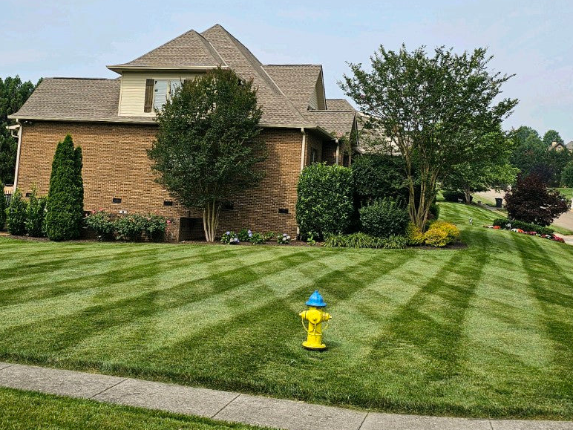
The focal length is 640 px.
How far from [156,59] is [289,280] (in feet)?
45.7

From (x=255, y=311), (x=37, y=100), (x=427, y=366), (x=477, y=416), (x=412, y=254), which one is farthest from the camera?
(x=37, y=100)

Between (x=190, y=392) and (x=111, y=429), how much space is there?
1429 mm

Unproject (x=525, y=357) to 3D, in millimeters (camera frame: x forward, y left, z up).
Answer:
(8898, -3131, -1844)

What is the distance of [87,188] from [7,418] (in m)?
19.6

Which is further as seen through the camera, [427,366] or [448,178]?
[448,178]

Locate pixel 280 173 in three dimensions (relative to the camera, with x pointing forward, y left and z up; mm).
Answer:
(23218, 253, 1543)

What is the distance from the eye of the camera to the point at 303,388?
23.6 feet

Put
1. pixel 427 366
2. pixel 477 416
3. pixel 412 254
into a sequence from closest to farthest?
pixel 477 416 < pixel 427 366 < pixel 412 254

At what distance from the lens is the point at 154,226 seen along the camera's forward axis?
75.3ft

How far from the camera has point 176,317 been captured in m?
10.0

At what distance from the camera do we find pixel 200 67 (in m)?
23.5

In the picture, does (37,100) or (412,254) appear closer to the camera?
(412,254)

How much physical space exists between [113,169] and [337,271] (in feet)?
40.6

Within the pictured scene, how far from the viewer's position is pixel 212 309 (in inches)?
422

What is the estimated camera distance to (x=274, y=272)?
14899 millimetres

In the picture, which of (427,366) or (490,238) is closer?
(427,366)

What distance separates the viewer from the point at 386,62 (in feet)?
71.7

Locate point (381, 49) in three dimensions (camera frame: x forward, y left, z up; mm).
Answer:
(21963, -3305, 5777)

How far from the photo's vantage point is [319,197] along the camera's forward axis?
21828 mm

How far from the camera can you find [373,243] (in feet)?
69.5

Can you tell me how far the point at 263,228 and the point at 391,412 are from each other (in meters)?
16.7

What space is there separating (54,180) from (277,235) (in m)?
8.04
